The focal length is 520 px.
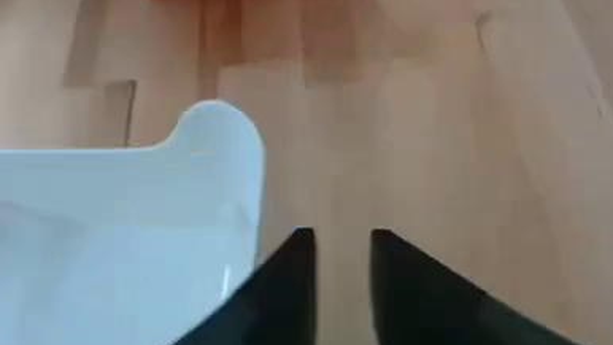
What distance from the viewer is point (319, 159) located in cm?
22.5

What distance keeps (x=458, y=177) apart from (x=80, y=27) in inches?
8.75

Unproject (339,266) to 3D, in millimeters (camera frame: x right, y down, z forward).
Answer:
(12, 36, 201)

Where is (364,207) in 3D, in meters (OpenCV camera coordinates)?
(0.023, 0.014, 0.211)

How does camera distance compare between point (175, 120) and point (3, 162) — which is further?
point (175, 120)

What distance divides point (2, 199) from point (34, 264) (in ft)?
0.100

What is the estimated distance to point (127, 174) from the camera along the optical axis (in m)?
0.187

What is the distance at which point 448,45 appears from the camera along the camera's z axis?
249 mm

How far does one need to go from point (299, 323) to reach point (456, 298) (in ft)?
0.075

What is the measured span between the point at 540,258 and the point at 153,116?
181 millimetres

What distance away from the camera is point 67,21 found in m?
0.292

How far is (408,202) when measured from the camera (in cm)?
21.0

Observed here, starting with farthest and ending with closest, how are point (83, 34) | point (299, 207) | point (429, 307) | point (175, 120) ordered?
point (83, 34)
point (175, 120)
point (299, 207)
point (429, 307)

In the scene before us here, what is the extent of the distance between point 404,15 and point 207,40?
4.08 inches

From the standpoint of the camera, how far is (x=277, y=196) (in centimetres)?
21.9

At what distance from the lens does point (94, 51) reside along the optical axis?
10.89 inches

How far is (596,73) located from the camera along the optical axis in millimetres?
231

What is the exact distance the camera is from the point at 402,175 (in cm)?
21.7

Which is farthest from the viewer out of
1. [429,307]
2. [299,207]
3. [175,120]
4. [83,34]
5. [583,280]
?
[83,34]

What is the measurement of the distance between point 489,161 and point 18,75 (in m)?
0.246

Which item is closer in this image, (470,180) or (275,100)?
(470,180)

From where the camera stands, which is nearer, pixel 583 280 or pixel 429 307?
pixel 429 307

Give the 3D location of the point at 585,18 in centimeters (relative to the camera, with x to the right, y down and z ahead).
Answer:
(13.5, -7.5, 24.8)
